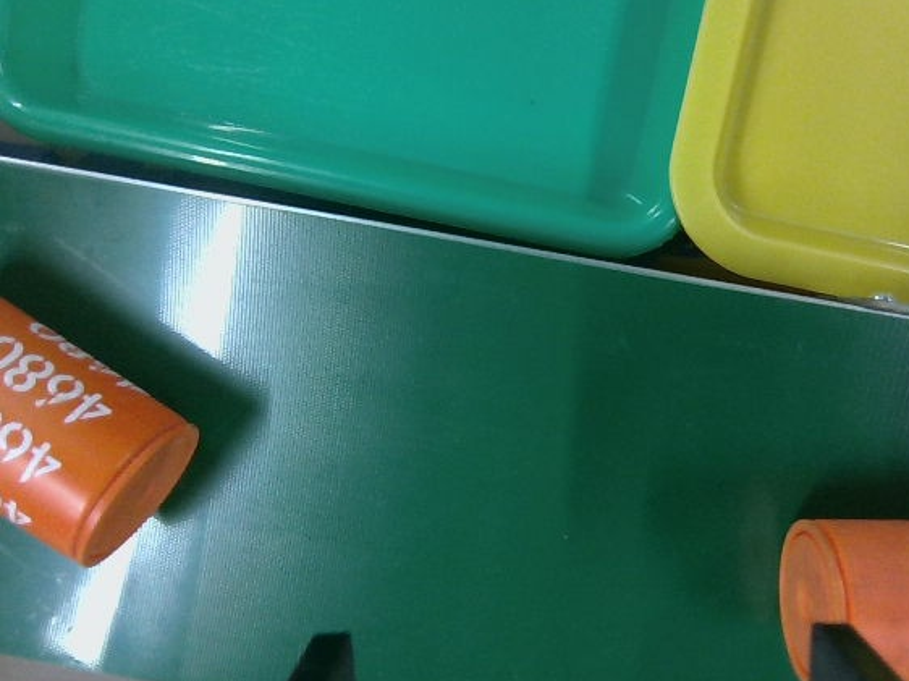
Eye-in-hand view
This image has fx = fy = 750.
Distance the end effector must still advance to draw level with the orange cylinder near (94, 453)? Estimated 29mm.
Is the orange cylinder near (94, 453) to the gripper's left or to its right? I'd say left.
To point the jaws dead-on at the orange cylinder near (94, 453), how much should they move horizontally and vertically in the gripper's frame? Go 117mm left and 35mm up.
